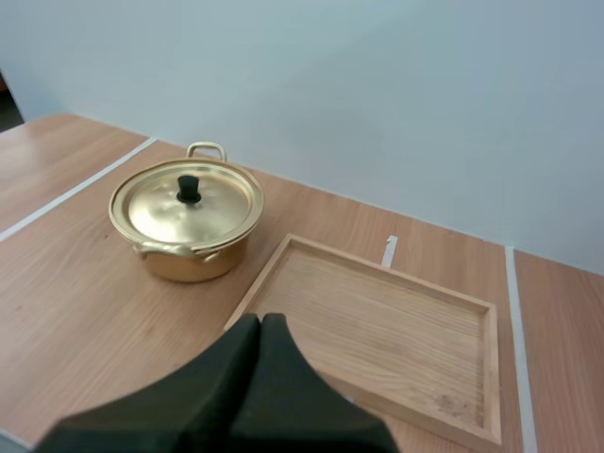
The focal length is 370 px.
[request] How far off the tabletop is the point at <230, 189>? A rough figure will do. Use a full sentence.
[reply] The point at <230, 189> is 7 cm above the tabletop.
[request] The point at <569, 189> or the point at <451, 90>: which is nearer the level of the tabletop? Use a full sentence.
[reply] The one that's lower is the point at <569, 189>.
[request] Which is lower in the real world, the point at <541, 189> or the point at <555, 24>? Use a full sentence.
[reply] Of the point at <541, 189> and the point at <555, 24>, the point at <541, 189> is lower.
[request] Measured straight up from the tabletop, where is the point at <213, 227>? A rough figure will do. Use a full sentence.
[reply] The point at <213, 227> is 7 cm above the tabletop.
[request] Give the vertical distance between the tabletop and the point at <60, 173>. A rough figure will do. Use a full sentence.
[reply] Measured up from the tabletop, the point at <60, 173> is at 0 cm.
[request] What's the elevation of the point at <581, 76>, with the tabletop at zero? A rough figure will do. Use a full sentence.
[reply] Measured up from the tabletop, the point at <581, 76> is at 24 cm.
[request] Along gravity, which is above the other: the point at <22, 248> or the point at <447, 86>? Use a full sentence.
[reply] The one that's higher is the point at <447, 86>.
